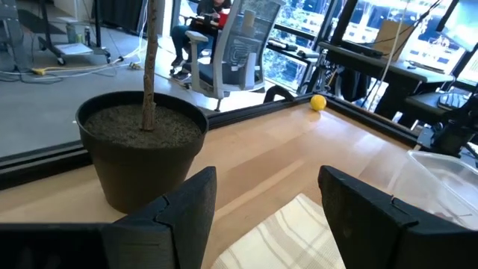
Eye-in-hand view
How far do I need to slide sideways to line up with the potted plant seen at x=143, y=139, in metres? 0.097m to the left.
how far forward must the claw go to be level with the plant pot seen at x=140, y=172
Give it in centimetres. Around 8.4cm.
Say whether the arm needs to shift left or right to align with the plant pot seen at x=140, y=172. Left.
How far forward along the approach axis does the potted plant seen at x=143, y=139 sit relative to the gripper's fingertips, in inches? Around 4.1in.
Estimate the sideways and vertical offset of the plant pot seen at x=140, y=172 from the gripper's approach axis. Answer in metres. 0.096m to the left, 0.043m down.
